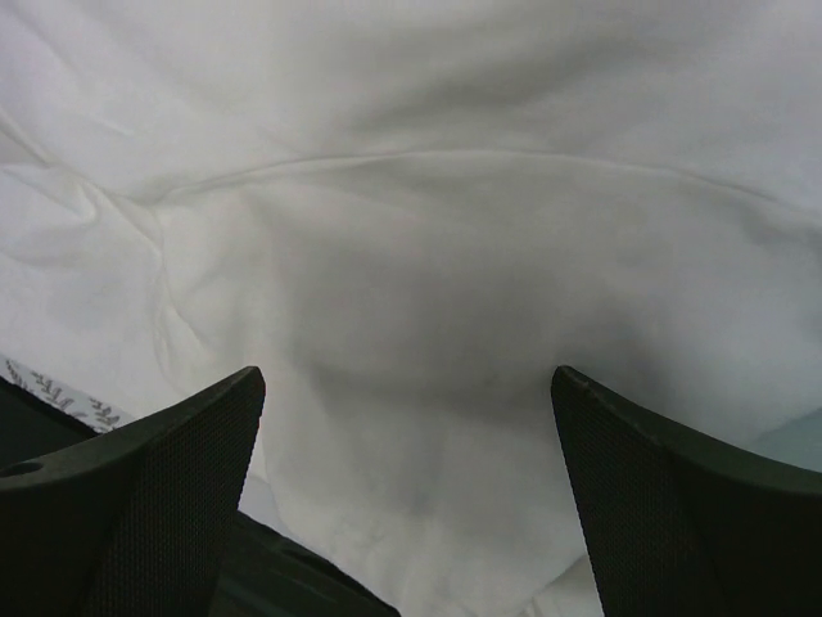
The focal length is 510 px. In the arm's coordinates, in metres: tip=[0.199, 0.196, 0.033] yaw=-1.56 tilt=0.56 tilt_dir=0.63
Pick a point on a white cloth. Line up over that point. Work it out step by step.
White cloth: at (406, 206)
Where the gripper would land: (431, 344)
Gap right in the picture ≈ -0.009 m
Gap up in the picture ≈ 0.046 m
Picture right, in the arm's axes = (cos(yaw), sin(yaw)) = (cos(-1.56), sin(-1.56)) = (0.011, -1.000)
Picture up, in the arm's axes = (-sin(yaw), cos(yaw)) = (1.000, 0.011)
Move = gap right * picture right + gap up * picture up = -0.009 * (0.011, -1.000) + 0.046 * (1.000, 0.011) = (0.046, 0.010) m
Goal = tip + move = (0.199, 0.196) + (0.046, 0.010) = (0.245, 0.206) m
Length of the move = sqrt(0.046^2 + 0.010^2) = 0.047 m
Lined up already (within 0.02 m)? 0.047 >= 0.02, so no
